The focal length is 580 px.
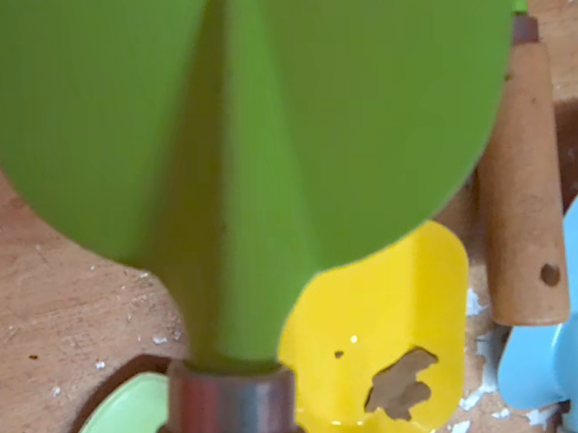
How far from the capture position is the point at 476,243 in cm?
21.5

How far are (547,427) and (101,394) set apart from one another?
17.1 cm

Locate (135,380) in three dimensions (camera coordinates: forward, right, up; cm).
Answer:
(18.4, -5.1, -5.0)

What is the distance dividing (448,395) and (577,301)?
0.059 m

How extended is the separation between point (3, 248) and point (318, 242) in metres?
0.125

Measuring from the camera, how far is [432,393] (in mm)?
211

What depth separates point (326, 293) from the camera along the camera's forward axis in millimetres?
187

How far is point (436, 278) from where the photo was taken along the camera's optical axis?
190 millimetres

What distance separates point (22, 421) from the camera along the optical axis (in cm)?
18.0

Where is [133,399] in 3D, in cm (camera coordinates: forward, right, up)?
(18.4, -5.1, -5.7)

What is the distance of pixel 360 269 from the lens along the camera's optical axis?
186mm

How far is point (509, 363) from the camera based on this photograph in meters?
0.217

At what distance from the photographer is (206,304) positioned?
78mm

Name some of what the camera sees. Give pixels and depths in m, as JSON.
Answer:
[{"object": "green trowel", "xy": [190, 9], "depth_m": 0.082}]
